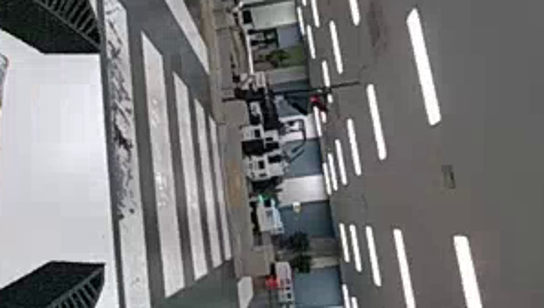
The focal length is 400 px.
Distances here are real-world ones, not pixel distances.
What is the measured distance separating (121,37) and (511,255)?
11.176ft

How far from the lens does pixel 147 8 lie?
367.7 cm

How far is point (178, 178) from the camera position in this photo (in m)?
3.89

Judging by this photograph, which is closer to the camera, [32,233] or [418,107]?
[32,233]

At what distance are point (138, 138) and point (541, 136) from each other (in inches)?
108.31

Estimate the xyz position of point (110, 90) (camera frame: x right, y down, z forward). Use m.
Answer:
(-1.067, -0.418, 2.570)

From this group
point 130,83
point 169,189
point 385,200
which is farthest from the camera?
point 385,200

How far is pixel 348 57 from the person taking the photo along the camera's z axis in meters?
8.00

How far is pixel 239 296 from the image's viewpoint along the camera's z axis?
652.2 cm

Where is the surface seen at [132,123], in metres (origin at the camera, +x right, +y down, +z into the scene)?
(-1.033, -0.224, 2.891)

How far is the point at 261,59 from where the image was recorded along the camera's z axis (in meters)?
14.29

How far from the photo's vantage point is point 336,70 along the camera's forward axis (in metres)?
9.65

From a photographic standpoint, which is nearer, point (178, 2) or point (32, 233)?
point (32, 233)

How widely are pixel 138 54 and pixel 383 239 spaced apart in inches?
225.72

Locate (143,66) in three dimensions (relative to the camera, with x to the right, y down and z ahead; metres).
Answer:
(-1.088, -0.737, 3.311)

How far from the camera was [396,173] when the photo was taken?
19.755 feet

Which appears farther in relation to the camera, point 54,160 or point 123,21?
point 123,21

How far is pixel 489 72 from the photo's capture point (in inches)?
122.80

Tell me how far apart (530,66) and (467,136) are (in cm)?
106.4

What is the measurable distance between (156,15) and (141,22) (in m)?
0.54

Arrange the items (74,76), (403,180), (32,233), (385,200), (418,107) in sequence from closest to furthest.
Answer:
(32,233)
(74,76)
(418,107)
(403,180)
(385,200)

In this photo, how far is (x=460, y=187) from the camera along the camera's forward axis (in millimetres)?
3895

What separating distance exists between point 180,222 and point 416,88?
305.7cm
